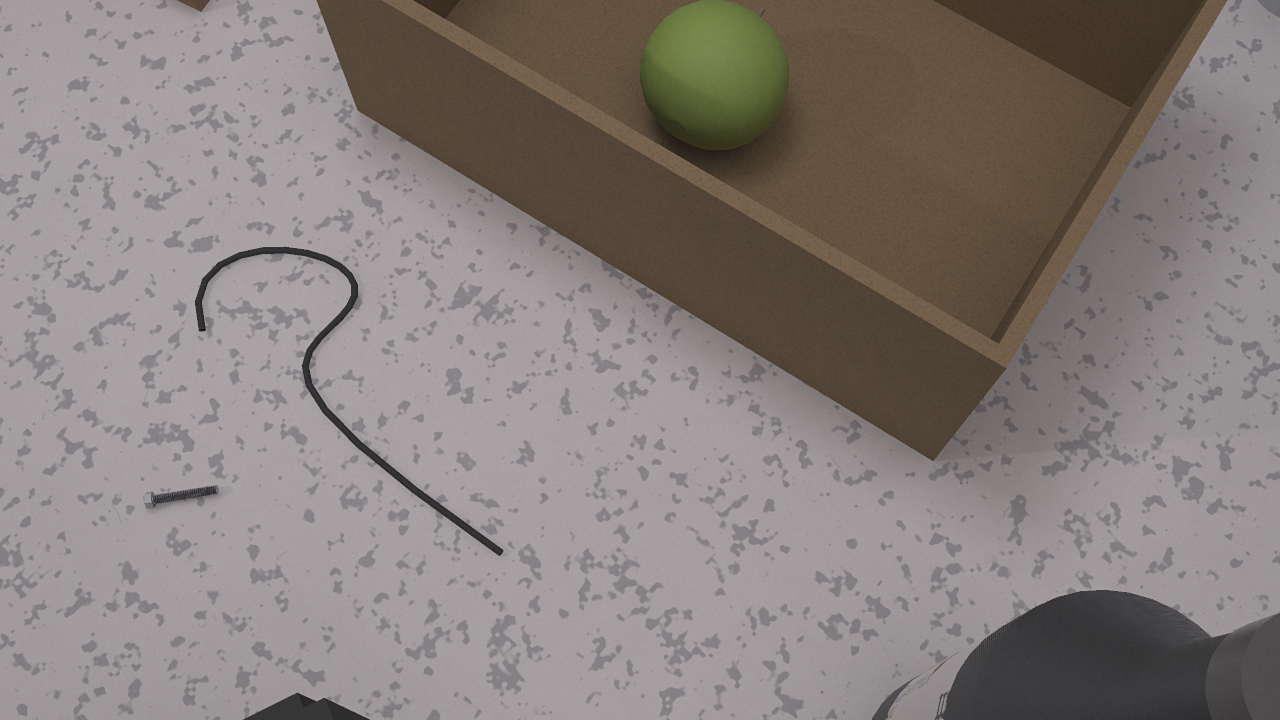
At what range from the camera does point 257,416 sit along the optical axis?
0.585m

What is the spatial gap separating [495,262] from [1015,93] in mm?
249

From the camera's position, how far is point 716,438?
0.583 metres

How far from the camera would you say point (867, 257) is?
60.7 cm

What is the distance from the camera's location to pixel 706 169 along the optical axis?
0.621 meters

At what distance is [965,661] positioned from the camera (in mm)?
404

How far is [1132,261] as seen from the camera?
611 mm

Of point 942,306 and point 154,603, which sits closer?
point 154,603

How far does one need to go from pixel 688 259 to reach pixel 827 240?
0.287 ft

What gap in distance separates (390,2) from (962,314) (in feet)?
0.888

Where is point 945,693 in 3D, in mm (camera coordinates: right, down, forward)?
(89, 98, 407)

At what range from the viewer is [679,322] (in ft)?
1.969

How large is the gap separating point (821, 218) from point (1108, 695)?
325 mm

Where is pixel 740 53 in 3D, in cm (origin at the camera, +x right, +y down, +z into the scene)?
(4.1, -12.5, 56.9)

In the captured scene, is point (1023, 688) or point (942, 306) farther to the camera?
point (942, 306)

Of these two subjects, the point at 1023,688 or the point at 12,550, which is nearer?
the point at 1023,688

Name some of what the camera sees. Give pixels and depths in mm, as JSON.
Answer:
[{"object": "bolt", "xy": [178, 495], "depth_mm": 569}]

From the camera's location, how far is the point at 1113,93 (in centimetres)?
63.1
